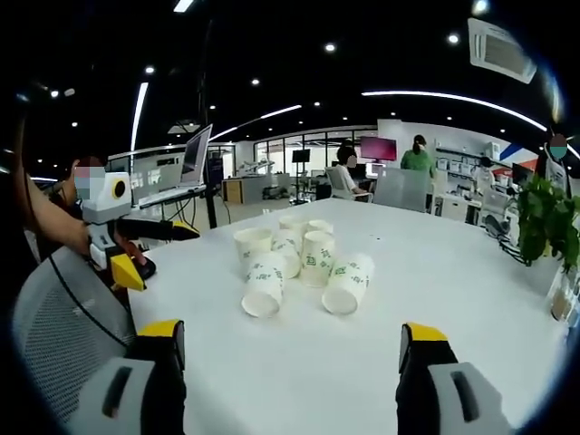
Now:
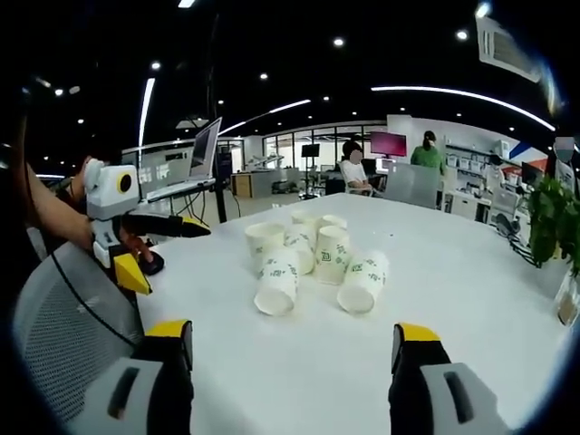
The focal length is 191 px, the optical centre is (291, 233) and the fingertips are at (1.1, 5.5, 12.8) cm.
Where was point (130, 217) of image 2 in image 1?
[124, 222]
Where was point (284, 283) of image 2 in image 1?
[270, 286]
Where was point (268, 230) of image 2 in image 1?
[257, 235]
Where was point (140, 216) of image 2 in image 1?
[133, 220]
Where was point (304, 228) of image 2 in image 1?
[291, 233]
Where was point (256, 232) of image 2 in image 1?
[244, 237]
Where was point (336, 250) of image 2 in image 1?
[321, 254]
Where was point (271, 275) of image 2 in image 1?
[257, 279]
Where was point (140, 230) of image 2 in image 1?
[132, 234]
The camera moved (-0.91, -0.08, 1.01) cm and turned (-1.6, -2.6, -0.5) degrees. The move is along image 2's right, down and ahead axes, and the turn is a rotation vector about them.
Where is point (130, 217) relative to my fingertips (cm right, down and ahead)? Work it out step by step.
In image 1: (124, 222)
Lens distortion: too large to triangulate
Depth ≈ 20.2 cm
Right of the camera ≈ -22.9 cm
Down from the camera ≈ -2.2 cm
Offset = (right, down, depth) − fingertips = (-22.9, -2.2, 20.2) − (1.1, 5.5, 12.8) = (-24.0, -7.7, 7.4) cm
Between the fingers? no
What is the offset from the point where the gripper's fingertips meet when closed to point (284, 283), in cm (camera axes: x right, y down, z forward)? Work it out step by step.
In image 1: (270, 286)
Lens distortion: small
Without the rotation = (270, 286) rotated by (1.6, 2.6, 0.5) degrees = (278, 280)
Parallax in x = 278 − 284 = -6 px, too small to triangulate
Depth ≈ 23.5 cm
Right of the camera ≈ -0.8 cm
Down from the camera ≈ 6.3 cm
Offset = (right, down, depth) − fingertips = (-0.8, 6.3, 23.5) − (1.1, 5.5, 12.8) = (-1.9, 0.8, 10.7) cm
Between the fingers? no
